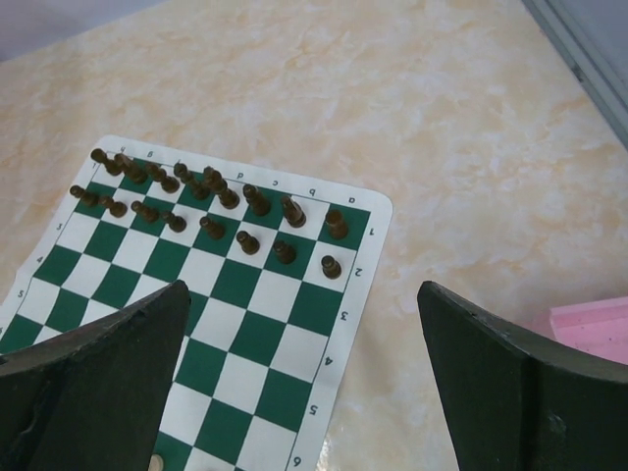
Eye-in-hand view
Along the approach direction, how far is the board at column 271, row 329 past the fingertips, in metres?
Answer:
~0.065 metres
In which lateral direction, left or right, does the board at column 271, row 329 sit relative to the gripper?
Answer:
left
